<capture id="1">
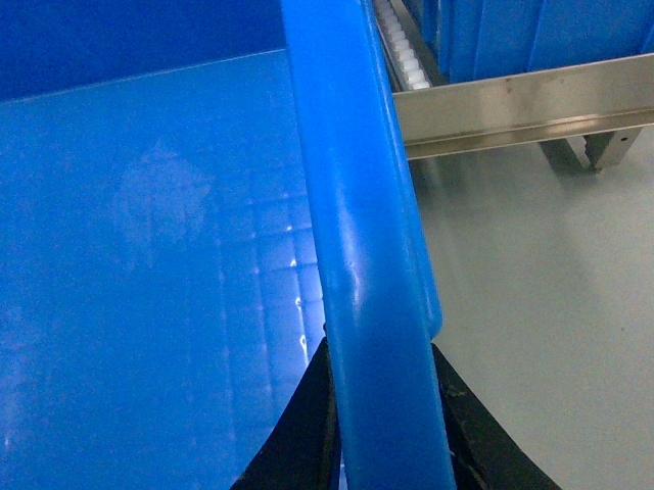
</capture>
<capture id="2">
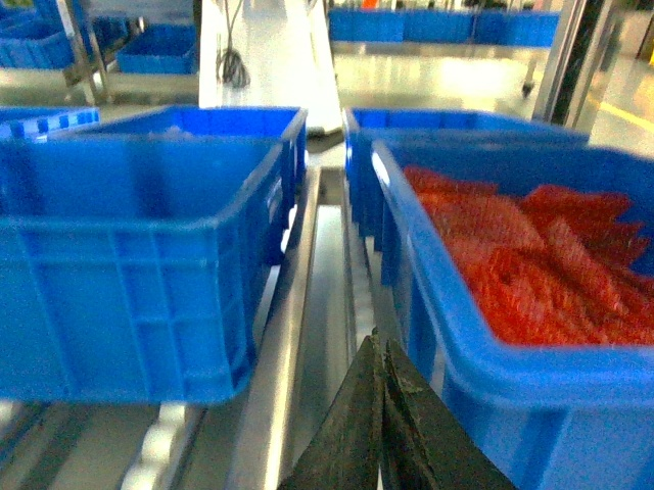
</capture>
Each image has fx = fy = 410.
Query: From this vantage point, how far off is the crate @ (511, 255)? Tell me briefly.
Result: Roughly 39.9 centimeters from the viewpoint.
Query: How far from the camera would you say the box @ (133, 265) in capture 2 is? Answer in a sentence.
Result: I'd say 28.0 centimeters.
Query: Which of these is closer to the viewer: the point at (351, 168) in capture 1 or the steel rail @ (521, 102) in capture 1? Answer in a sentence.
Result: The point at (351, 168) in capture 1 is closer.
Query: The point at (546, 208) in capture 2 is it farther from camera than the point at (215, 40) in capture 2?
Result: No.
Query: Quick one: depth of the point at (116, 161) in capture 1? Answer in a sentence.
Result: That's 25.9 centimeters.
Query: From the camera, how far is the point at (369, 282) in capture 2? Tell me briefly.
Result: Maybe 55.1 centimeters.
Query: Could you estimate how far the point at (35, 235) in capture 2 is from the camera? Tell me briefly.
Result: About 26.9 centimeters.
